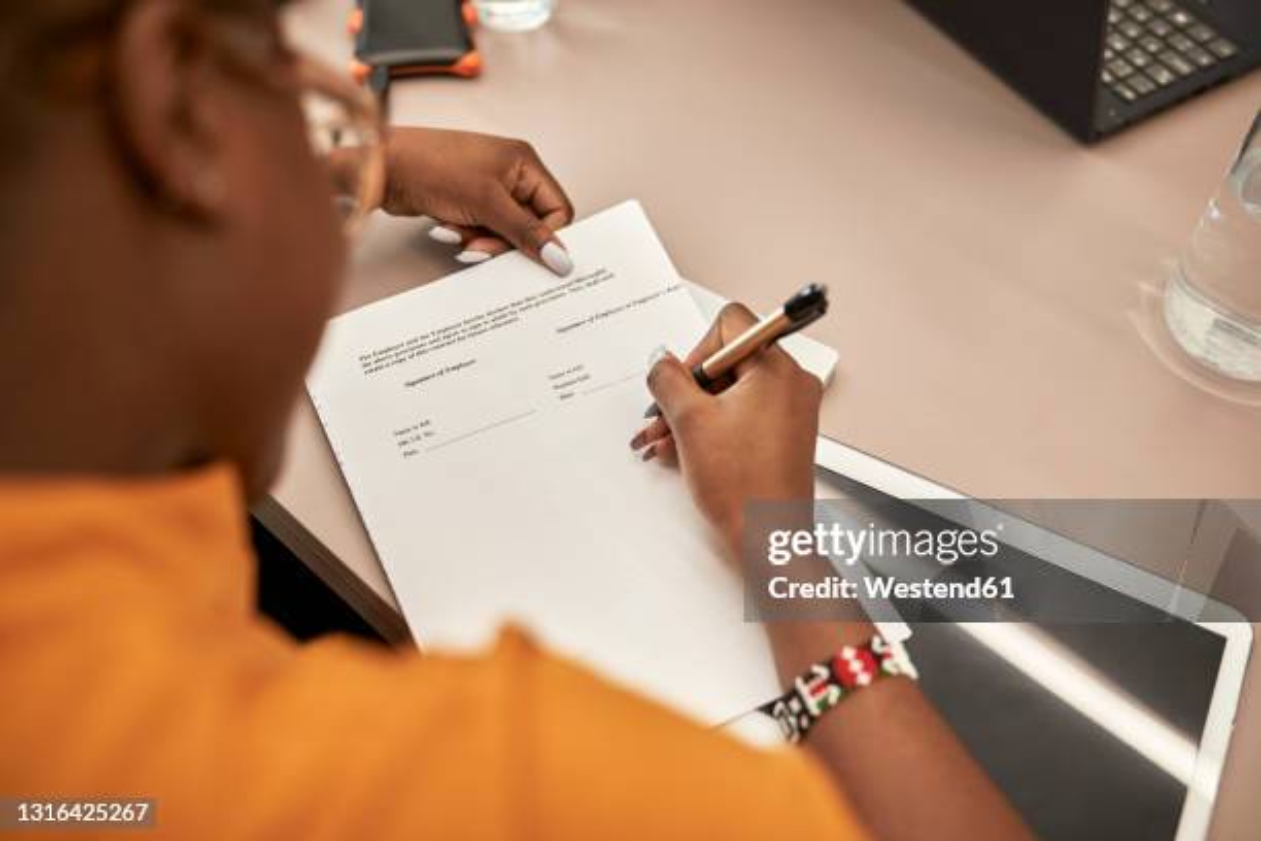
What distance separates the document from the camera? (Unit: centimetres) Round it. Digits only.

98

How far are the red and green bracelet at pixel (x=837, y=683) and the pen at pixel (x=759, y=337) from each other? (Unit: centimetres) Round it. Digits only.

17

Work out how far the eyeglasses at pixel (x=322, y=116) is from the camera's viewpoint. (Unit: centimetres) Round it. Digits only.

86

Which is the more distant of pixel (x=114, y=332) and the pen at pixel (x=759, y=337)?

pen at pixel (x=759, y=337)

camera to the red and green bracelet at pixel (x=837, y=683) distance pls
(Unit: centimetres) Round it. Digits only.

91

For this image, is the camera closer to pixel (x=373, y=518) or not, when compared with pixel (x=952, y=130)? Answer yes or no.

Yes.

What's the as-the-crow-flies distance from the document at pixel (x=542, y=466) to pixel (x=1142, y=677)? (Unit: centimetres) Round it. Digits only.

29

Could you check if pixel (x=1142, y=677) is closer to the camera than 50 cm? Answer yes or no.

No.

